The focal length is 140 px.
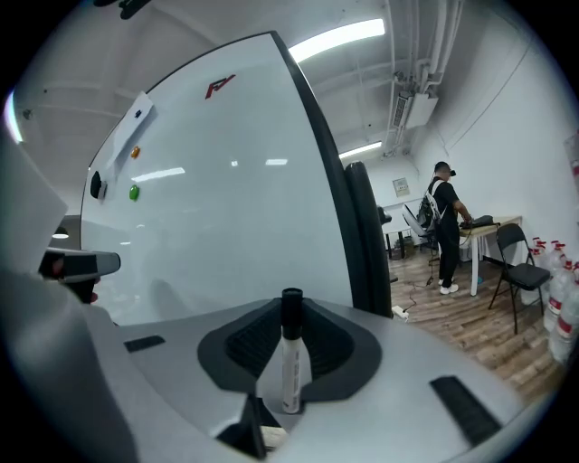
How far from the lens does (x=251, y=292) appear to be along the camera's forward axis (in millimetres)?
141

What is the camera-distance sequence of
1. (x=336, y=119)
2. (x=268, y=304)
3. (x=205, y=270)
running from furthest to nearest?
(x=336, y=119)
(x=205, y=270)
(x=268, y=304)

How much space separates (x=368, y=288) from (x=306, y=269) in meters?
0.070

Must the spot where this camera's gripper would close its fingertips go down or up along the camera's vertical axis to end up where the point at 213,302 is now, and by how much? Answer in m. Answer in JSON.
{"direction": "down", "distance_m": 0.037}

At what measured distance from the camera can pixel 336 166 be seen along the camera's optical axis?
5.38 inches

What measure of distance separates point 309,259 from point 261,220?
6.6 cm

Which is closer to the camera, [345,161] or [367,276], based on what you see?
[367,276]

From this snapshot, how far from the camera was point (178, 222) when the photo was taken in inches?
6.12

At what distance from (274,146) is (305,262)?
139 millimetres

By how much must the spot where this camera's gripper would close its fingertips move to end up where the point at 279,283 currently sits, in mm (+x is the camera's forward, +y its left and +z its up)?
(32, 7, -3)

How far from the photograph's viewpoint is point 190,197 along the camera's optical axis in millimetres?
155

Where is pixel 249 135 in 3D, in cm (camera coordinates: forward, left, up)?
(15.3, 5.6, 12.4)

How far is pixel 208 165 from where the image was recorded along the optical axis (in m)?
0.156

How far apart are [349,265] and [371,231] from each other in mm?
41

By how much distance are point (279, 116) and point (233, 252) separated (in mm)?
184

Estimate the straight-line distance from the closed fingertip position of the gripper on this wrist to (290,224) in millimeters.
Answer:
69

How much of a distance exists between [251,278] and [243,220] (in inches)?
2.58

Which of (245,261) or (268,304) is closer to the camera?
(268,304)

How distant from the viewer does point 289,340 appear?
100mm

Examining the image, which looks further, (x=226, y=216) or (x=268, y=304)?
(x=226, y=216)

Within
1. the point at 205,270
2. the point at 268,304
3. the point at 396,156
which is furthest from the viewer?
the point at 396,156

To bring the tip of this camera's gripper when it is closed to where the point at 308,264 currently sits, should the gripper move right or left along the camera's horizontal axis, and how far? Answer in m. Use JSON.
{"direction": "right", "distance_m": 0.024}

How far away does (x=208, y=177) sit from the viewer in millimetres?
154

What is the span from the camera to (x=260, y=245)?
143 millimetres

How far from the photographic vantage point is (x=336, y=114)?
248.1 cm

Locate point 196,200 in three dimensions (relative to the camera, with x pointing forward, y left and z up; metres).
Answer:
(0.154, 0.123, 0.039)

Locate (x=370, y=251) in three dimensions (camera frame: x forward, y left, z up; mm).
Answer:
(122, -77, -21)
